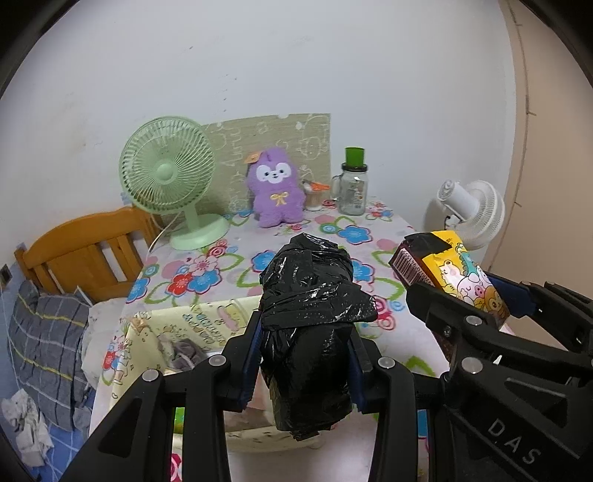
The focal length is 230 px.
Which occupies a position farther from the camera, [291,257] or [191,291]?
[191,291]

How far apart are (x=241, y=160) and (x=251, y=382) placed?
64.1cm

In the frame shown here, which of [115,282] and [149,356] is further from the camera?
[115,282]

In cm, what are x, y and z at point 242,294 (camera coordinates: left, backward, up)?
(9.8, -39.1, -6.2)

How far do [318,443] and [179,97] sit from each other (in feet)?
2.558

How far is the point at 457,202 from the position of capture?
643 millimetres

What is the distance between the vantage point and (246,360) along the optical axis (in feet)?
0.262

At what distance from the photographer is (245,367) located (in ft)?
0.250

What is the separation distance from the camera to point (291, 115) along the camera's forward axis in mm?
559

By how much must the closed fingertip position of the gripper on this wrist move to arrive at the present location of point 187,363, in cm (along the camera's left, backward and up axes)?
(12.8, -9.1, -8.5)

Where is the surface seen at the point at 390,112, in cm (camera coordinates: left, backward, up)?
(-30.2, -59.2, 48.1)

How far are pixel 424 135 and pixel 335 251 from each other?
81.6 cm

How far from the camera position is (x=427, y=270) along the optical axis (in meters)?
0.104

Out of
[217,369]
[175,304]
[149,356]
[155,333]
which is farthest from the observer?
[175,304]

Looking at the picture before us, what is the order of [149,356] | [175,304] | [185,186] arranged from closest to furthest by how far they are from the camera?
[149,356] → [175,304] → [185,186]

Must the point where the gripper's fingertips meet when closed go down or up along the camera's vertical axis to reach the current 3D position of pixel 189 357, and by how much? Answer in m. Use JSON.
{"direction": "down", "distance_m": 0.080}

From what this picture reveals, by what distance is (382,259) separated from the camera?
451mm

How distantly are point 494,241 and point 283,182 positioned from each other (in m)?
1.276

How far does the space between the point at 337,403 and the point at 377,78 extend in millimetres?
797

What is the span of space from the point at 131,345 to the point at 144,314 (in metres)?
0.044

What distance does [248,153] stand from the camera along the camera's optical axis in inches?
23.57

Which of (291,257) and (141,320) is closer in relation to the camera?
(291,257)

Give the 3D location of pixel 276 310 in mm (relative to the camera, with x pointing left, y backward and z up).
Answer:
(10, -104, -24)

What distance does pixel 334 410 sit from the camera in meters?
0.090

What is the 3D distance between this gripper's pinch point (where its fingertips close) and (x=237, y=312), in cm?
13.8

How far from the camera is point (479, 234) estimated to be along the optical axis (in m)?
0.609

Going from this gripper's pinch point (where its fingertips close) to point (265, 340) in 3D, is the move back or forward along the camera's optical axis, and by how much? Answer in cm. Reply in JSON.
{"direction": "back", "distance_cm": 3.0}
